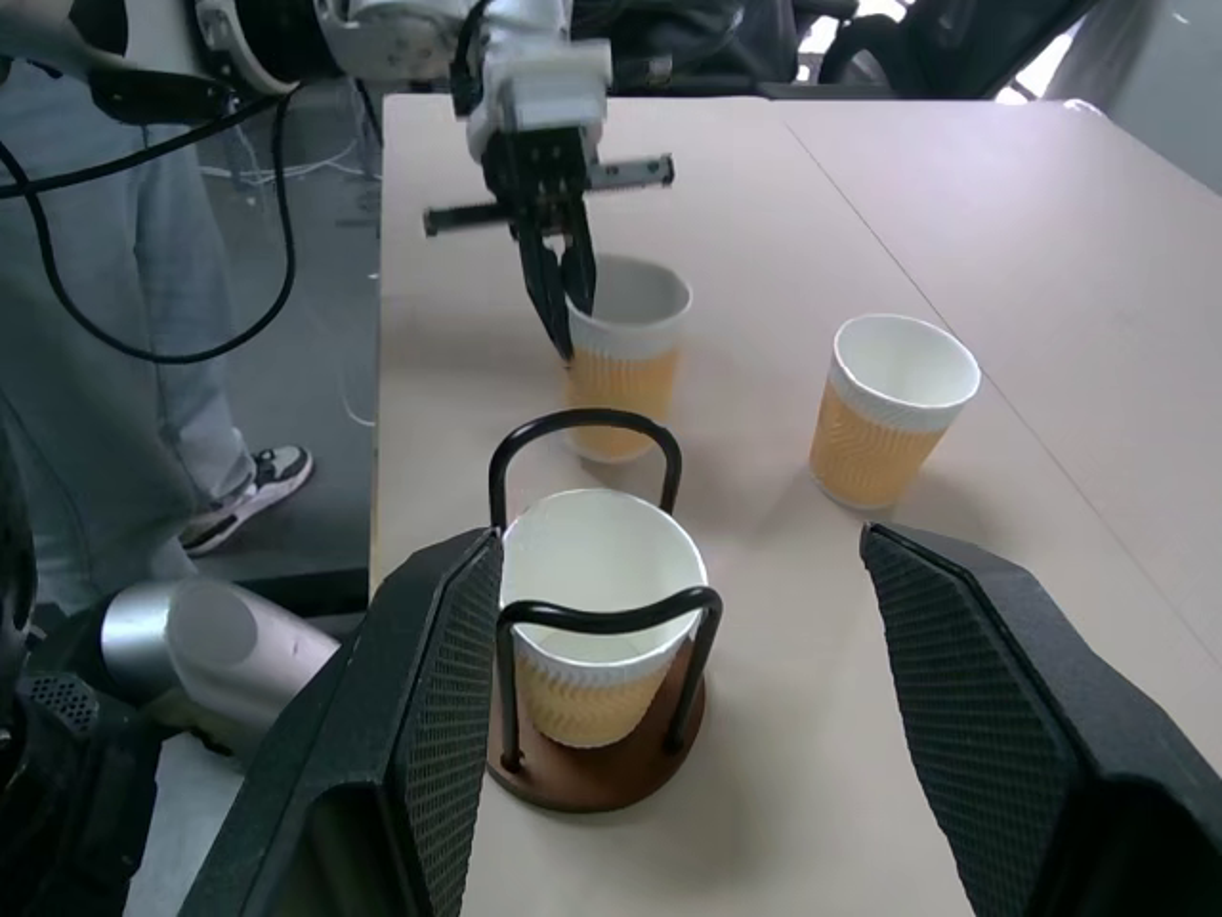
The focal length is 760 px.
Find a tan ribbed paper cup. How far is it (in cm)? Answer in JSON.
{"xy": [902, 377], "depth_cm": 40.6}
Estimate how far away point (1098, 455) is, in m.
0.469
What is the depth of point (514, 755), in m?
0.296
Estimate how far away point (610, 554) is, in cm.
27.9
